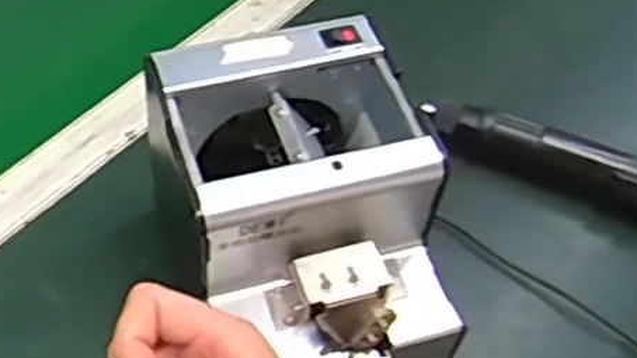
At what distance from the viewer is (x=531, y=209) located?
0.614 metres

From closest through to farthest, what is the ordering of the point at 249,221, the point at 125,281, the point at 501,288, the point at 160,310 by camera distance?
the point at 160,310
the point at 249,221
the point at 125,281
the point at 501,288

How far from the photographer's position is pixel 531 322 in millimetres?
557

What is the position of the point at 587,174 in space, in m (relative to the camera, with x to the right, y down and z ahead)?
(0.180, -0.003, 0.605)

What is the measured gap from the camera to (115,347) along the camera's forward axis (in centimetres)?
34.5

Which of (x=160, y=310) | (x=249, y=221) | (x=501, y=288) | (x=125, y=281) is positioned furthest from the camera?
(x=501, y=288)

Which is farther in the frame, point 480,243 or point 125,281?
point 480,243

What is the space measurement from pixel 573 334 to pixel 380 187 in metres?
0.198

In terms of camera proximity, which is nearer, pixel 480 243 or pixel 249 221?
pixel 249 221

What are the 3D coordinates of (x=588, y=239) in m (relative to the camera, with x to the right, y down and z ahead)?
(0.180, 0.040, 0.601)

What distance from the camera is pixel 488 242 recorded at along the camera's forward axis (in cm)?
58.6

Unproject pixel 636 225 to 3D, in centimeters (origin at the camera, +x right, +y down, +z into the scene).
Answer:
(21.3, 3.1, 60.6)

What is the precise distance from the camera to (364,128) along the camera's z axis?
1.669 feet

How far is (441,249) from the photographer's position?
0.580 m

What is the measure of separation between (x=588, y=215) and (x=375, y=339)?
0.237 meters

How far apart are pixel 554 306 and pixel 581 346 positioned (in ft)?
0.093

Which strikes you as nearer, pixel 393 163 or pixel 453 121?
pixel 393 163

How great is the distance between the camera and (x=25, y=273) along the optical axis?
537 millimetres

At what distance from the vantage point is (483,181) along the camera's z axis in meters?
0.619

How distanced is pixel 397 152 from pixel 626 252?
23.1 cm

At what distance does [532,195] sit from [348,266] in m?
0.223

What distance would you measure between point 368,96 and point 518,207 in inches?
6.64

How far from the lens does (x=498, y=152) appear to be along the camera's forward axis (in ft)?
2.018
